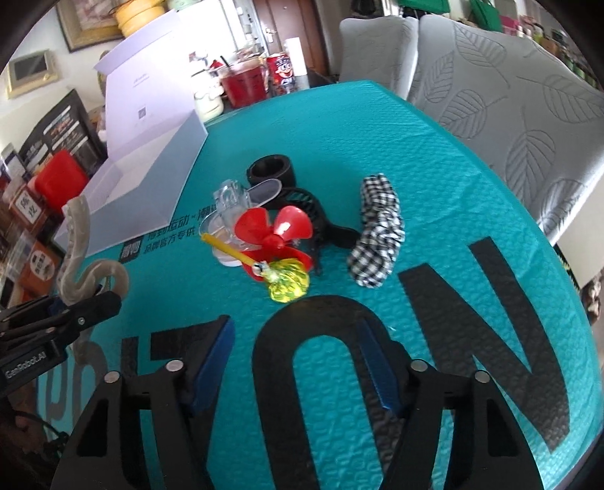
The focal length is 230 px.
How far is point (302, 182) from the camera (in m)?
0.206
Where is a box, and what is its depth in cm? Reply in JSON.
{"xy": [156, 133], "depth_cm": 31.5}
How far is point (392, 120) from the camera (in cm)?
23.4
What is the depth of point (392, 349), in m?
0.080
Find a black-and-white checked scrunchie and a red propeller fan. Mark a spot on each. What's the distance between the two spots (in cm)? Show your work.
Black-and-white checked scrunchie: at (372, 259), depth: about 11.8 cm
Red propeller fan: at (292, 223), depth: about 13.6 cm
Offset in the image plane: about 4.7 cm
Depth offset = 13.6 - 11.8 = 1.8 cm
Straight-line distance = sqrt(offset in the image plane^2 + depth offset^2) = sqrt(4.7^2 + 1.8^2) = 5.0 cm
